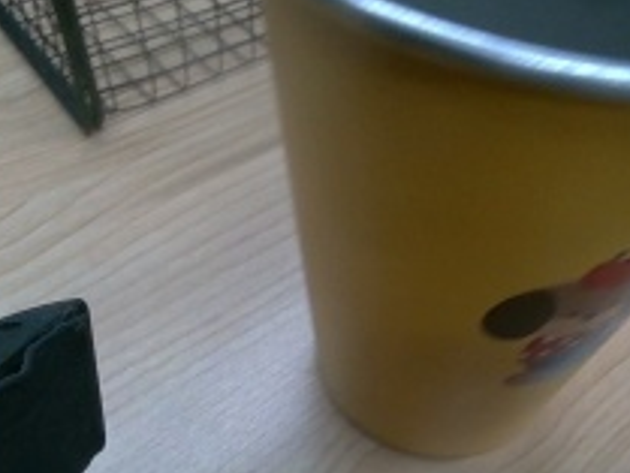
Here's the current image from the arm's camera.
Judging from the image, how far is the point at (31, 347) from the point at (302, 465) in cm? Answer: 9.1
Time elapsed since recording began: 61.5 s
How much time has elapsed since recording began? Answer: 61.5 seconds
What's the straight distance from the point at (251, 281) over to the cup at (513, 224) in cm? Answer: 11.5
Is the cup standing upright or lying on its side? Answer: Standing upright
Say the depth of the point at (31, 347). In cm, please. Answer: 7.3
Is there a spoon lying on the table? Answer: No, there is no spoon on the table.
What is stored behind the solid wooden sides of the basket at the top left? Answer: The basket's sides aren't solid wood; they are dark wire mesh.
